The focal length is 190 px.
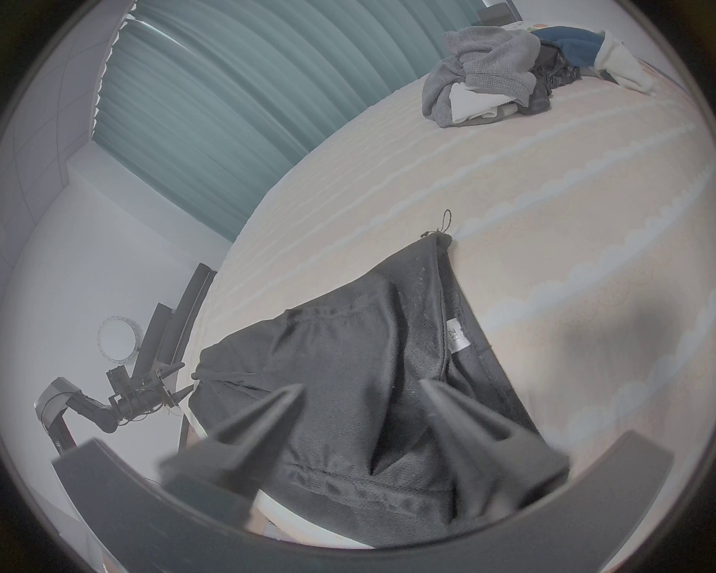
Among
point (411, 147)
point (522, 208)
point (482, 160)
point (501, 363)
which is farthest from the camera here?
point (411, 147)

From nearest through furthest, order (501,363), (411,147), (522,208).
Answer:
(501,363) < (522,208) < (411,147)

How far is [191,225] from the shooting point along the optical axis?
1841 mm

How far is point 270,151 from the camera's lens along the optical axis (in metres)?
1.318

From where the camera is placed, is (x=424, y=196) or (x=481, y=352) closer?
(x=481, y=352)

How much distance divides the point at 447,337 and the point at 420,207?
0.463 ft

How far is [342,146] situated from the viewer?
1.873ft

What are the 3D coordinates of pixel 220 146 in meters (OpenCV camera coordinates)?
(-1.175, -1.202, 1.213)

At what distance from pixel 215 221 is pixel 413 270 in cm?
264.1

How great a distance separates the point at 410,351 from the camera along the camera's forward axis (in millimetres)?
119

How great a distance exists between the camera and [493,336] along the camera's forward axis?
101mm

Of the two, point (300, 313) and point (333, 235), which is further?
point (333, 235)

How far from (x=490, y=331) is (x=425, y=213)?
12.9cm

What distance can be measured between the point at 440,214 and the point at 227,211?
2.407 metres

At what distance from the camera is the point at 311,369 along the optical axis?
160 millimetres

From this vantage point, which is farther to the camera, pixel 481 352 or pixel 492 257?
pixel 492 257

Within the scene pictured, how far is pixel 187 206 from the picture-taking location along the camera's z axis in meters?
1.694

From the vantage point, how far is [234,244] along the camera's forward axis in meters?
0.997

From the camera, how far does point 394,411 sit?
0.357 feet

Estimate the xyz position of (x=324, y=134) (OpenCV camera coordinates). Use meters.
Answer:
(-0.248, -1.139, 1.216)

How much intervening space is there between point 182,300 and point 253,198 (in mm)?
1370

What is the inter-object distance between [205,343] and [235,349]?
347mm

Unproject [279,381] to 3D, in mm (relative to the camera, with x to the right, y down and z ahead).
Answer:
(-78, 96, 175)
